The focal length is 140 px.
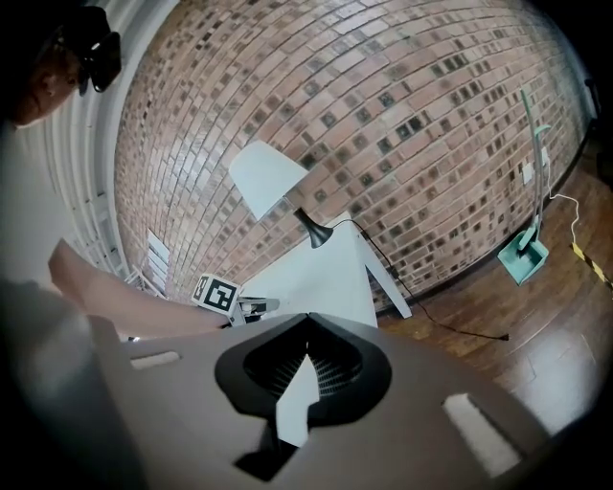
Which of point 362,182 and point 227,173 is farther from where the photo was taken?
point 227,173

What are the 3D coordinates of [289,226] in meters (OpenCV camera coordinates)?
(-0.080, -0.076, 0.621)

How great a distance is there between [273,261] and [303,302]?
476 mm

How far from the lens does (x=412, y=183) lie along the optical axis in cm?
43.2

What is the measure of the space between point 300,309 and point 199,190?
723 millimetres

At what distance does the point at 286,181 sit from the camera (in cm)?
33.6

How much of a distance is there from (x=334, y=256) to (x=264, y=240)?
0.433m

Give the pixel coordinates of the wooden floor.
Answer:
[497, 315]

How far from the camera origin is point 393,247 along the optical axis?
1.917ft

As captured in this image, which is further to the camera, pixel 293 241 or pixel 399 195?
pixel 293 241

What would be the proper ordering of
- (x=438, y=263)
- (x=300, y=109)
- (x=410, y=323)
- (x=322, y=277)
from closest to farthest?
(x=322, y=277)
(x=300, y=109)
(x=438, y=263)
(x=410, y=323)

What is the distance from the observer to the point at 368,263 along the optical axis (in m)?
0.550

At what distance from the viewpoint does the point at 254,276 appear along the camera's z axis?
84.4 centimetres

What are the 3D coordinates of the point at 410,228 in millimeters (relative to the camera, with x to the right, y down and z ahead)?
(424, -64, 522)

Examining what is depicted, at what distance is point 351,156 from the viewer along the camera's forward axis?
434mm

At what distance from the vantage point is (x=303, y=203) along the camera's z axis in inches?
21.85

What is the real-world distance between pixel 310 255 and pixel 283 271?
0.492ft

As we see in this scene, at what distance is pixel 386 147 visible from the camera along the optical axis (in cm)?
39.3
